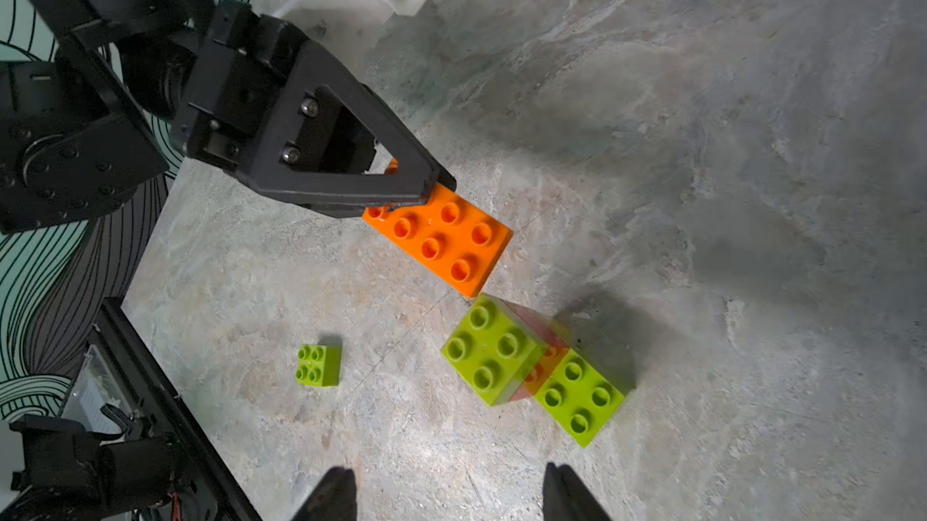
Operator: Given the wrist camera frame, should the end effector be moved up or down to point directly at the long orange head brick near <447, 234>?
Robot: Up
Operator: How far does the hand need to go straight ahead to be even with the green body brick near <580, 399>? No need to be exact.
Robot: 0.08 m
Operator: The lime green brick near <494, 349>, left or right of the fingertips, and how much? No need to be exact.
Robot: Right: 0.02 m
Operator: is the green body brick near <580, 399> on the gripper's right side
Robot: Yes
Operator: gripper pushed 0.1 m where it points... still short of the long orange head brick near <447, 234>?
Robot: No
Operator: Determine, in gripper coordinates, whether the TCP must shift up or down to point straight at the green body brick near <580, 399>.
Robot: Down
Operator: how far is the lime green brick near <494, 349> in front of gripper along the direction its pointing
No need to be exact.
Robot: 0.07 m
